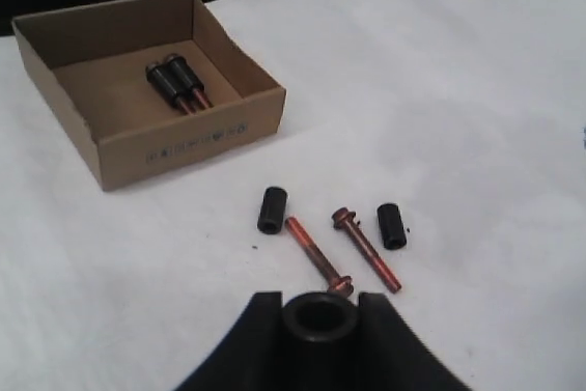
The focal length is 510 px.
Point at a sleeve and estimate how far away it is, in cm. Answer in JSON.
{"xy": [319, 383], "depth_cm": 10.2}
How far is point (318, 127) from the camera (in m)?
0.463
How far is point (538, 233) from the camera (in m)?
0.430
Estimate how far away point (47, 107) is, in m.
0.400
